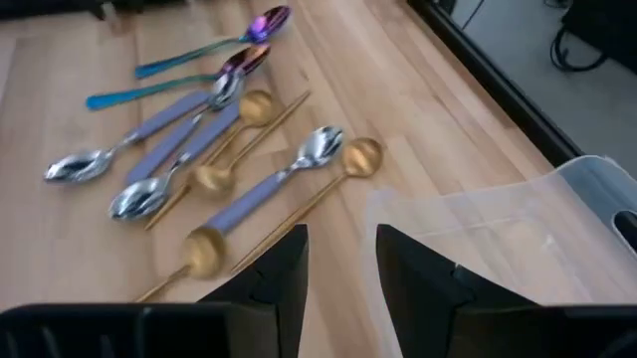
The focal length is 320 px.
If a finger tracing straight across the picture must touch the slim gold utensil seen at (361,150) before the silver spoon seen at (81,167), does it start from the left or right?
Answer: Right
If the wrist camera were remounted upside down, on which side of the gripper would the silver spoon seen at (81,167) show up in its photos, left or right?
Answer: Right
